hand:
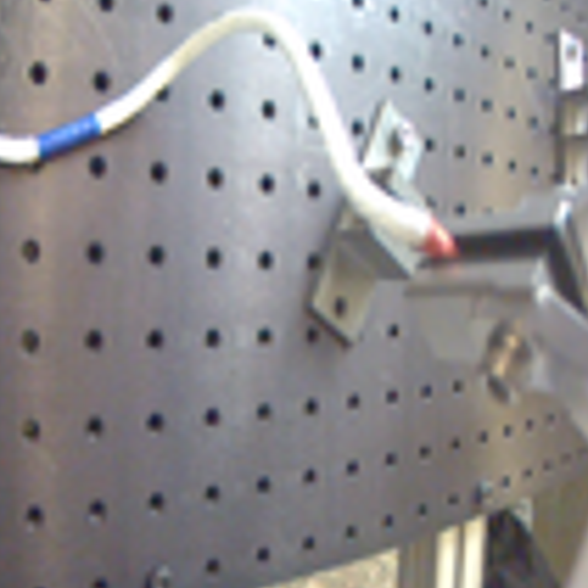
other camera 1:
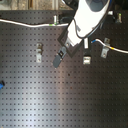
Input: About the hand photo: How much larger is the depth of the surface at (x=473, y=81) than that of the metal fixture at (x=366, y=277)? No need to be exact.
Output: 46 mm
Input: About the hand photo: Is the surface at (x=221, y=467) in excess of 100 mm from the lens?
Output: yes
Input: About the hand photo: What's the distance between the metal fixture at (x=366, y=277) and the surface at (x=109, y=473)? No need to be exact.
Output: 137 mm
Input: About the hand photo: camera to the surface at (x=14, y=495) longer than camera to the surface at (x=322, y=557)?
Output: no
